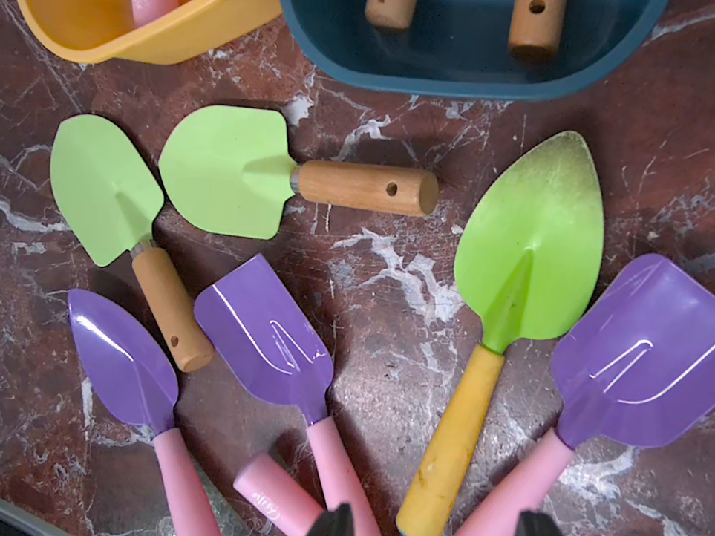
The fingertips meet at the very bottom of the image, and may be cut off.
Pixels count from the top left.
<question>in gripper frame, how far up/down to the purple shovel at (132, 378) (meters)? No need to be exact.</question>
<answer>0.15 m down</answer>
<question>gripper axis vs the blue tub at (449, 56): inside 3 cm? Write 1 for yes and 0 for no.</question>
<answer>0</answer>
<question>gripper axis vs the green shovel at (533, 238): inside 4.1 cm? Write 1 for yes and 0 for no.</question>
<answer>0</answer>
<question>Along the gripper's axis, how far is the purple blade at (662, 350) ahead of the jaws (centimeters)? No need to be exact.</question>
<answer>Approx. 13 cm</answer>
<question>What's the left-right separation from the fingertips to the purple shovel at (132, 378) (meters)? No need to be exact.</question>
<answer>0.21 m left</answer>
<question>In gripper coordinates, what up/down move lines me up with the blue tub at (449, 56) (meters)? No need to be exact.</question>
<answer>0.05 m up</answer>
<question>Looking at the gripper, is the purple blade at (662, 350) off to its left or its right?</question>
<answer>Right</answer>
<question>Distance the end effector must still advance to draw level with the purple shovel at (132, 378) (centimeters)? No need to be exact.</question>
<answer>Approx. 21 cm</answer>
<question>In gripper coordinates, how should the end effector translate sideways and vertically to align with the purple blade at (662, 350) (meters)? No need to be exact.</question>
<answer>0.11 m right, 0.06 m down</answer>
